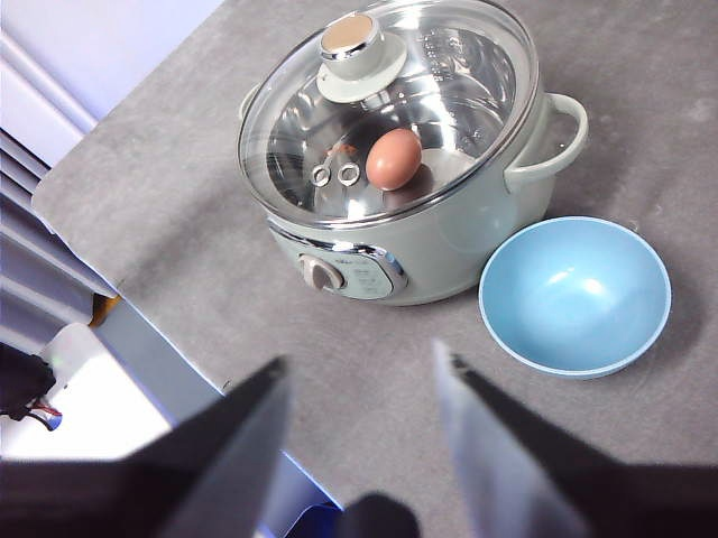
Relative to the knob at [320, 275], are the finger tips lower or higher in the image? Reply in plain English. The finger tips are lower in the image.
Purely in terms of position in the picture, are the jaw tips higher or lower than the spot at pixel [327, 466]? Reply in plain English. In the picture, the jaw tips appear higher than the spot at pixel [327, 466].
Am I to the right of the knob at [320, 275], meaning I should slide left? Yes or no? yes
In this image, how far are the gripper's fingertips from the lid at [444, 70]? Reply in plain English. I estimate 367 mm.
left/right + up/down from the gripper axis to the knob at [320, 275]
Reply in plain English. The gripper should go 35 mm left and 71 mm down.
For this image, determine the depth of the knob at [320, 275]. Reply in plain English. About 380 mm.
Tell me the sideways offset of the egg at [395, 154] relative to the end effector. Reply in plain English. 24 mm right.
